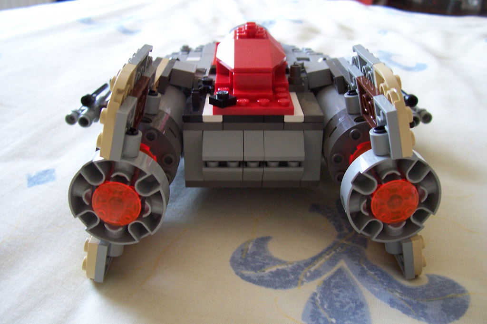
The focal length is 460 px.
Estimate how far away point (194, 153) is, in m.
0.188
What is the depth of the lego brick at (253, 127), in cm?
18.9
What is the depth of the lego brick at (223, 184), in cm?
19.9
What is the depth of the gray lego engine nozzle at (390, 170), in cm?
15.8
